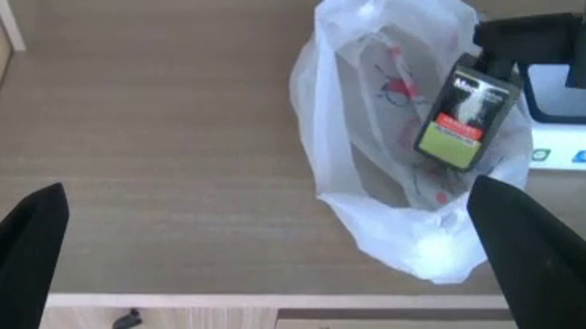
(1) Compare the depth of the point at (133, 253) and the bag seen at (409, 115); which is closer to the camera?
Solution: the point at (133, 253)
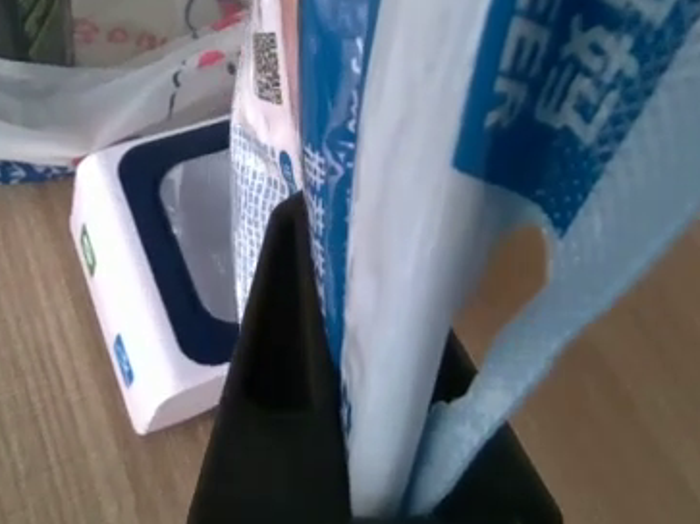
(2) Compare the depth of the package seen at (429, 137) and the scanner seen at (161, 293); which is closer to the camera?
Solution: the package
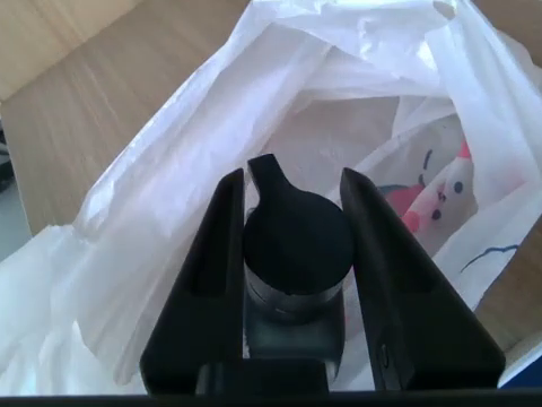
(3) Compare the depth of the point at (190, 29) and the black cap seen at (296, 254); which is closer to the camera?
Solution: the black cap seen at (296, 254)
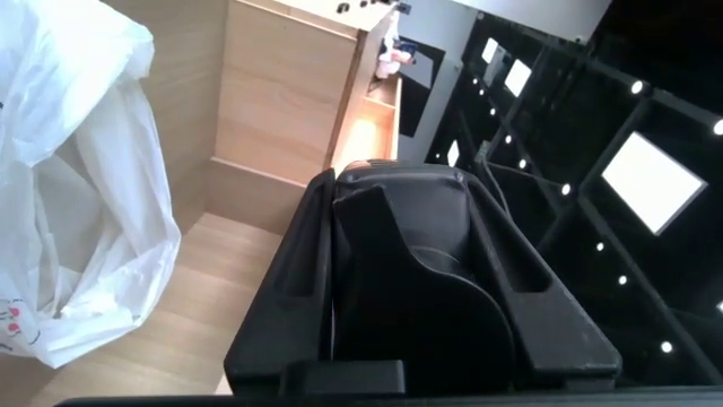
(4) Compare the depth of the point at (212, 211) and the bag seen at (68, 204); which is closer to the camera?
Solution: the bag seen at (68, 204)
